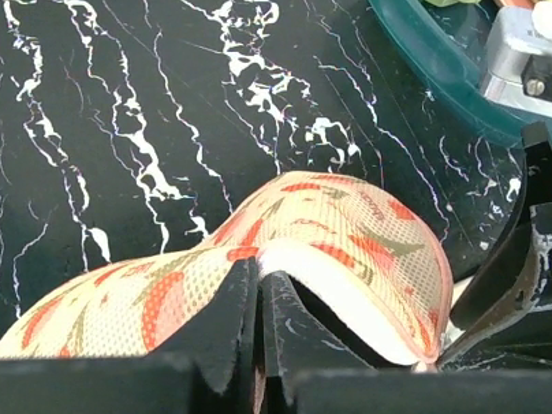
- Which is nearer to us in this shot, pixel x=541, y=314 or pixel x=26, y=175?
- Pixel x=541, y=314
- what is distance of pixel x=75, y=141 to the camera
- About 39.4 centimeters
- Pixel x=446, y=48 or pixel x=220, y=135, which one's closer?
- Pixel x=446, y=48
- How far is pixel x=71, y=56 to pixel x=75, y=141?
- About 7.3 centimeters
